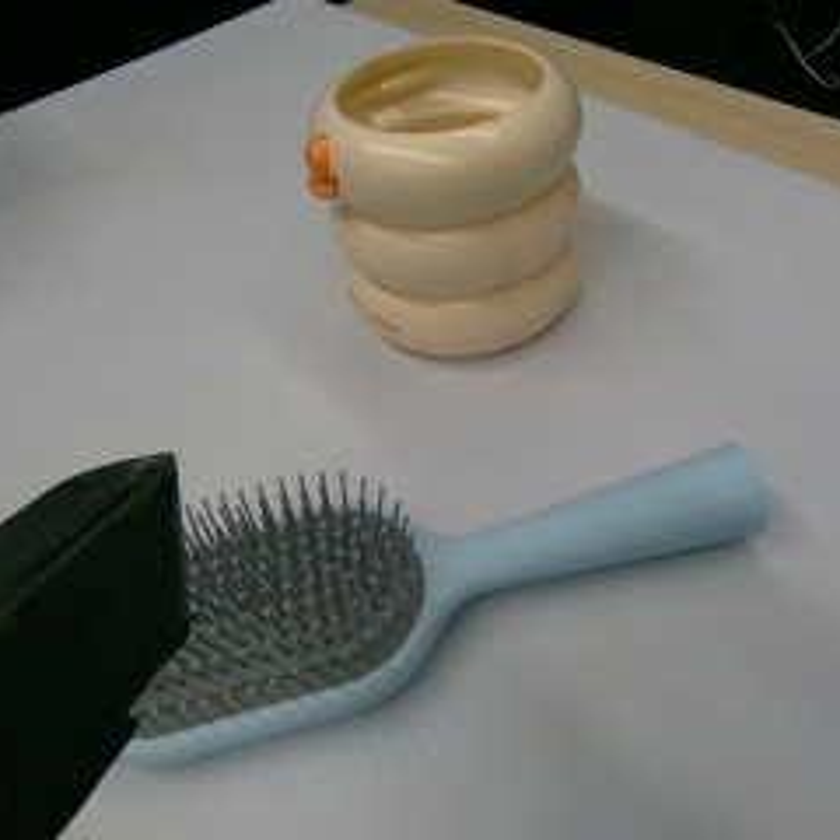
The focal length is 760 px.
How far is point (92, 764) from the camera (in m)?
0.070
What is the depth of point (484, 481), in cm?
28.1
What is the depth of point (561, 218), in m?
0.291
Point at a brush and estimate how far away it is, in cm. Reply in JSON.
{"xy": [327, 586], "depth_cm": 22.8}
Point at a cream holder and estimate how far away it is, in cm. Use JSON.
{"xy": [481, 271], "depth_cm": 28.4}
